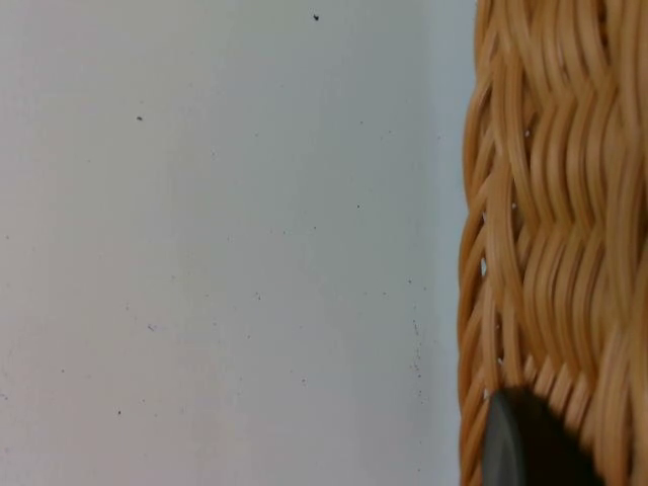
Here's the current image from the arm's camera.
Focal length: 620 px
Out of the point at <30, 220> and the woven wall seen at <547, 252>, which is closer in?
The woven wall seen at <547, 252> is closer to the camera.

What's the 3D distance the point at <175, 110> to the woven wall seen at <547, 252>? I need it in millimeters.
Straight line: 195 mm.

Estimate the camera's range to the point at <81, 323>. I need it in millimeters.
The depth is 243 mm.

